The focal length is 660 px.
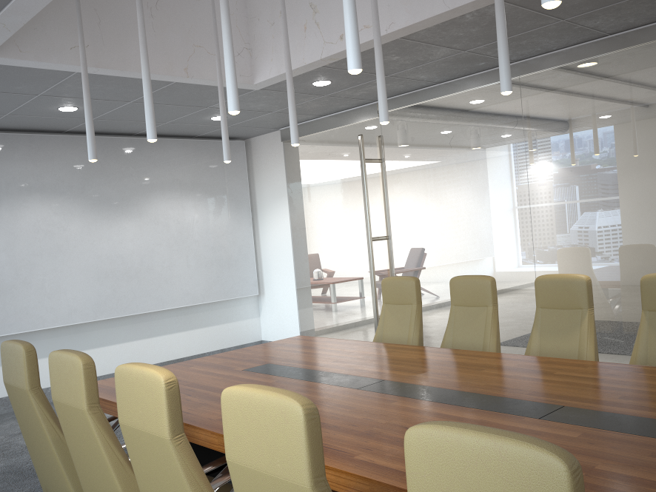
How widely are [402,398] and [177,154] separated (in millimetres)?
6790

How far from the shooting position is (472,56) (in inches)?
260

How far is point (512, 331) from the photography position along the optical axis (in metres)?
7.35

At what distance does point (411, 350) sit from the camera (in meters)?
5.18

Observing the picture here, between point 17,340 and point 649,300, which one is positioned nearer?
point 17,340

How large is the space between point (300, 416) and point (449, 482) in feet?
1.72

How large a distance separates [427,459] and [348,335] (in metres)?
7.72

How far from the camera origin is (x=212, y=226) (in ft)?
32.7

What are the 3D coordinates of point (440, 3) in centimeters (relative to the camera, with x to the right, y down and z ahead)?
(87, -188, 511)

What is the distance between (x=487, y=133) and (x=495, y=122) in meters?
0.15

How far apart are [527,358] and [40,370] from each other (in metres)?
6.38

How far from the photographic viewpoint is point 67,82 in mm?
6133

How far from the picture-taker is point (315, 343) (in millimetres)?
5872

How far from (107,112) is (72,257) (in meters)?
2.06

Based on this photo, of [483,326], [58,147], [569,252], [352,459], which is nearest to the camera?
[352,459]

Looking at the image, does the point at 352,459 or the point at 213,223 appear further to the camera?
the point at 213,223

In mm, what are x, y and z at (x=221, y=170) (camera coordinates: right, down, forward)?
(-1657, -1168, 10127)

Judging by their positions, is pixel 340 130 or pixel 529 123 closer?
pixel 529 123

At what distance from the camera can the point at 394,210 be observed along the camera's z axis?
846 centimetres

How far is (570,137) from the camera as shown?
670 cm

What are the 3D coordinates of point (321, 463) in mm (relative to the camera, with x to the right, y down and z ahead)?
(-19, 644, 1939)

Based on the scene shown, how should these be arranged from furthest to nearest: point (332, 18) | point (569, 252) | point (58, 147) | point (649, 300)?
point (58, 147), point (569, 252), point (332, 18), point (649, 300)

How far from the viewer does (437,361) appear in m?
4.69
